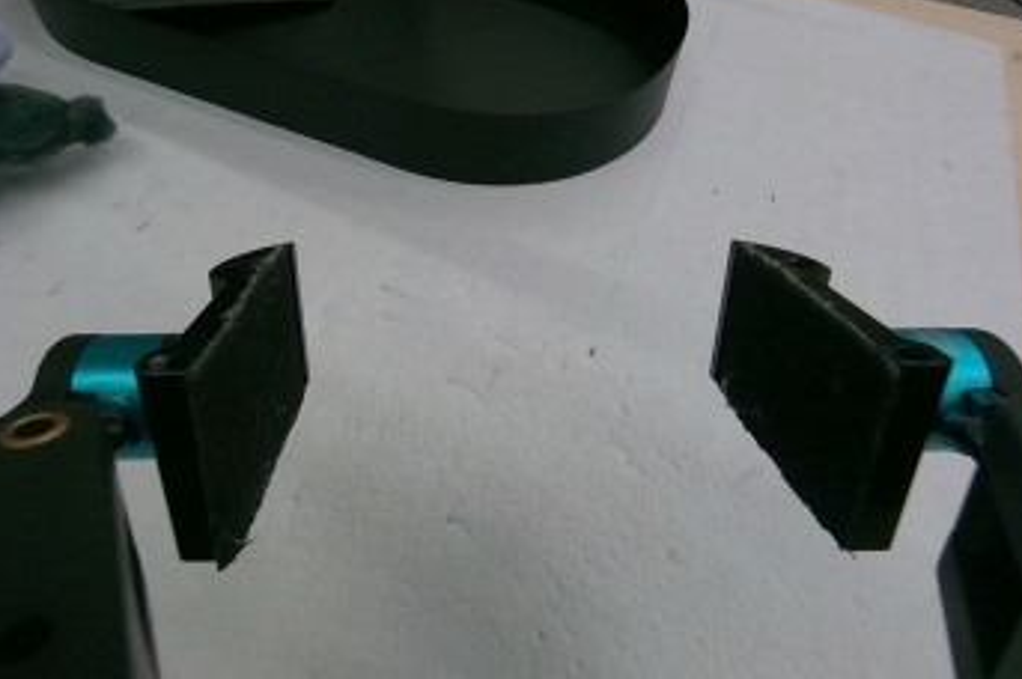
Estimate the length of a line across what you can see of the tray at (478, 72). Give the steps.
True size ≈ 21.2 cm
Edges: (126, 74), (671, 74)
Apparent size = 671 − 126 = 545 px
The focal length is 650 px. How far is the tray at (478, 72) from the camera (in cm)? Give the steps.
Distance = focal length × true size / apparent size = 650 × 21.2 / 545 = 25.3 cm
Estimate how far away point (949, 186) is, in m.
0.240
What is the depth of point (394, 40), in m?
0.284
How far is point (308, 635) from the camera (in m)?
0.139
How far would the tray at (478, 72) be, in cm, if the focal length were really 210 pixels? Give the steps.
Distance = focal length × true size / apparent size = 210 × 21.2 / 545 = 8.2 cm
